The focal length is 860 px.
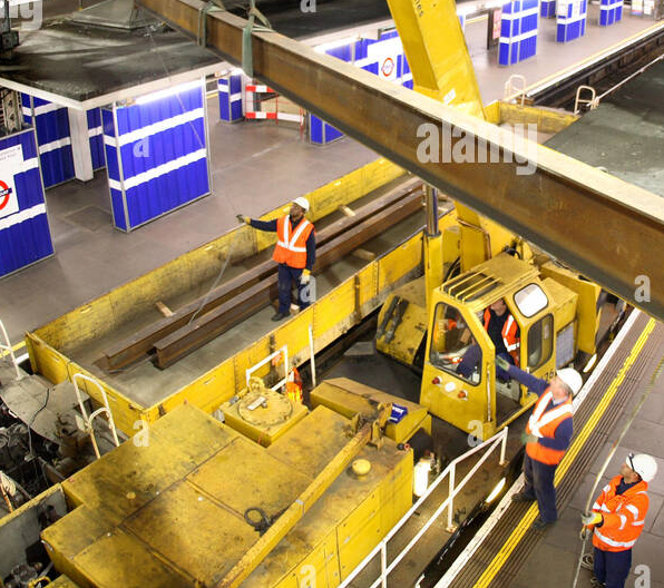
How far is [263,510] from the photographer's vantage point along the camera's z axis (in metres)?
7.30

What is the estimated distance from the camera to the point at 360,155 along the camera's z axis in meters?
16.6

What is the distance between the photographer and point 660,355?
11283mm

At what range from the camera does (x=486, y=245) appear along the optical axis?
11.2 metres

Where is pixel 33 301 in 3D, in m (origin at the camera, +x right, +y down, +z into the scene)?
(-3.97, 0.04, 12.64)

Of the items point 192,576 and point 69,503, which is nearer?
point 192,576

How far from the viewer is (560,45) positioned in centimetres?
2454

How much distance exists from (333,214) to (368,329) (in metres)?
2.71

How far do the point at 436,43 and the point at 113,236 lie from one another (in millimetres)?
6987

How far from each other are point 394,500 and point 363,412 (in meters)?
0.86

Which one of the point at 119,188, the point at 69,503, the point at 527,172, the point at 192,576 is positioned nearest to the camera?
the point at 527,172

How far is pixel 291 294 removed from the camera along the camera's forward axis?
1182 cm

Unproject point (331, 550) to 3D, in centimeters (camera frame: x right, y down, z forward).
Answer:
(4, 210, 747)

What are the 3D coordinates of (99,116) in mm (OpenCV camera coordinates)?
(-4088, -3235, 16041)

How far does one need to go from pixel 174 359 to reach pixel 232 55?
14.5 feet

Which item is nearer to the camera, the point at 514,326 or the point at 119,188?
the point at 514,326

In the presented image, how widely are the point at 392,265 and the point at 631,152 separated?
4723 mm

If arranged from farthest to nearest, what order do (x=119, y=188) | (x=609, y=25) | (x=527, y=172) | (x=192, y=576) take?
1. (x=609, y=25)
2. (x=119, y=188)
3. (x=192, y=576)
4. (x=527, y=172)

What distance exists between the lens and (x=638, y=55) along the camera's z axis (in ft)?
80.2

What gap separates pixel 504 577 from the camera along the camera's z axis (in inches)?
325

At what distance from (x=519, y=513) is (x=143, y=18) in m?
11.8

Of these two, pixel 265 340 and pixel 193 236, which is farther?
pixel 193 236

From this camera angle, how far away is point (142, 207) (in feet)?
47.4
